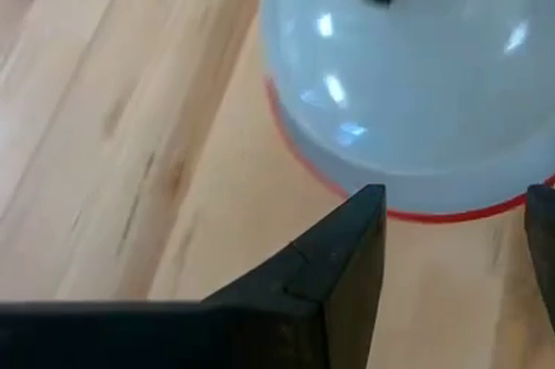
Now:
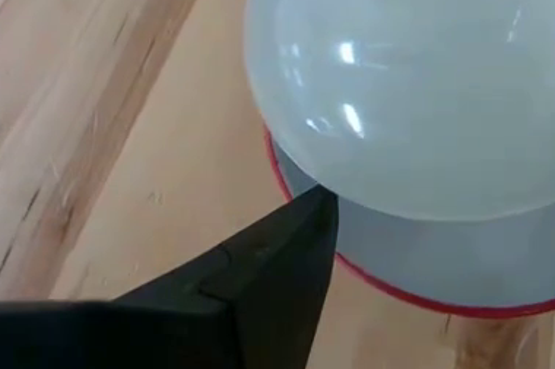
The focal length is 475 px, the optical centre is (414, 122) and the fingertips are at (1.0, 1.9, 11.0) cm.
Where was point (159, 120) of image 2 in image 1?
[243, 92]
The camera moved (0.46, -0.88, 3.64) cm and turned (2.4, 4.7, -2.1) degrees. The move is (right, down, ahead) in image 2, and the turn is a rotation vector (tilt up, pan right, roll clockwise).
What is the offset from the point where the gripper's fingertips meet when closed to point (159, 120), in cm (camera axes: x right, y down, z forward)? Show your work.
Match in image 1: (243, 92)
Lens distortion: small
Without the rotation = (243, 92) rotated by (-2.4, -4.7, 2.1) degrees = (199, 104)
Parallax in x = 199 − 159 = 40 px
Pixels from centre = 199 − 414 = -215 px
Depth = (focal length × move right − pixels from centre × move ahead) ÷ parallax = (475 × 0.46 − (-215) × 3.64) ÷ 40 = (218.5 − (-782.6)) ÷ 40 = 1001.1 ÷ 40 = 25.0 cm
Right of the camera = (x − centre x) × depth ÷ focal length = (159 − 414) × 25.0 ÷ 475 = -13.4 cm
Down from the camera = (y − centre y) × depth ÷ focal length = (120 − 122) × 25.0 ÷ 475 = -0.1 cm
Offset = (right, down, depth) − fingertips = (-13.4, -0.1, 25.0) − (1.0, 1.9, 11.0) = (-14.4, -2.0, 14.0) cm
If I closed now, would that point be between the fingertips? no
